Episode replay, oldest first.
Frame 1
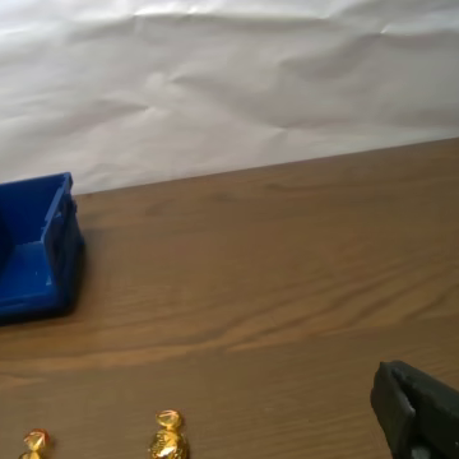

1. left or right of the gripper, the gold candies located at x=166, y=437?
Left
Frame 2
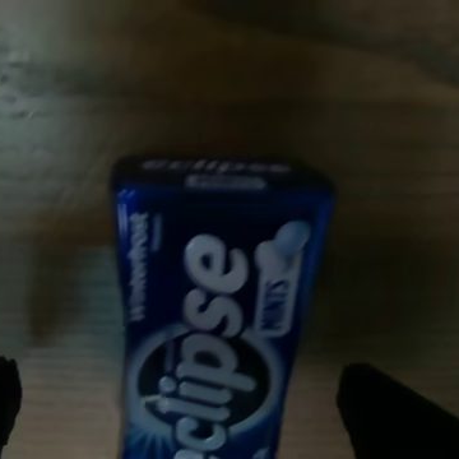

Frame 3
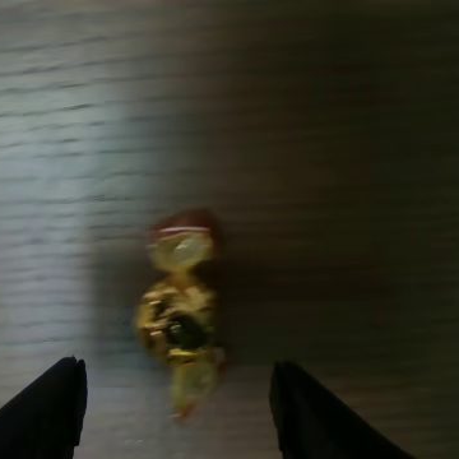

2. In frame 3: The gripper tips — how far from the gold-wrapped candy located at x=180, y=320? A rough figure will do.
1cm
